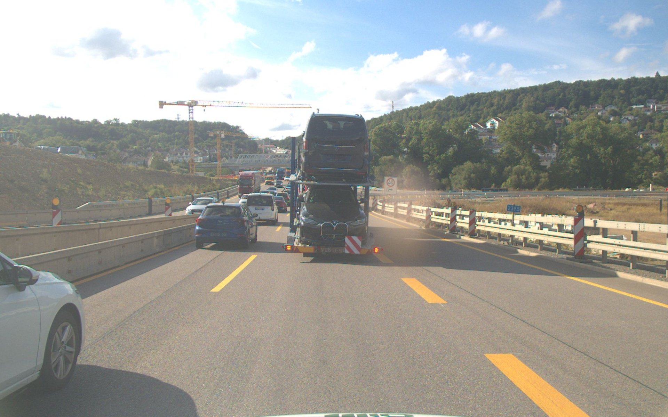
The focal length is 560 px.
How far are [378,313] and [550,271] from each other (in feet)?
23.4

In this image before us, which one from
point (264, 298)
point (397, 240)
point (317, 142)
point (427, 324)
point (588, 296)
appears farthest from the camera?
point (397, 240)

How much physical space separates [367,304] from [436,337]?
2148 mm

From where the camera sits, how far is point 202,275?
38.8 ft

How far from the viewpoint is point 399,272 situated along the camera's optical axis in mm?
12506

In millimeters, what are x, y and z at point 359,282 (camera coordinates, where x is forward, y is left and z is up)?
(11028, -393, -1452)

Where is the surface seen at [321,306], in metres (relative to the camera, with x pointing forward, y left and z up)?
(8.39, 0.27, -1.45)

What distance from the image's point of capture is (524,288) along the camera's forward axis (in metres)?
10.3

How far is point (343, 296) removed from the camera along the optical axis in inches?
364

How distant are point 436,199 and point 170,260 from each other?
5138 cm

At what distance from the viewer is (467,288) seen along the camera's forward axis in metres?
10.4

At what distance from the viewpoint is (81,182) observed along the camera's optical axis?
49955 millimetres

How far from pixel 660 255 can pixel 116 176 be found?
208 feet

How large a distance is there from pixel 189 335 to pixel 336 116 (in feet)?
30.9

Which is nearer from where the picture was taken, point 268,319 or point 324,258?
point 268,319

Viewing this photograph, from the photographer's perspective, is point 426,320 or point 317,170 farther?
point 317,170

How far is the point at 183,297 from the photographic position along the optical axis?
29.5ft

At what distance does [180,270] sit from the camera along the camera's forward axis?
12.6m

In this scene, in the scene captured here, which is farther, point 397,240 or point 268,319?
point 397,240

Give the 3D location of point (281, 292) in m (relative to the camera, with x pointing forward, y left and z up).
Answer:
(9.75, 1.00, -1.45)

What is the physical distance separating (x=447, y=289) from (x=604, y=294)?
2.74 metres

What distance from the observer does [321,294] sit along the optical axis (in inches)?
374

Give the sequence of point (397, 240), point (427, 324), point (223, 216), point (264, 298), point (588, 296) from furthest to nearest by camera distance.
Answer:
point (397, 240) > point (223, 216) > point (588, 296) > point (264, 298) > point (427, 324)
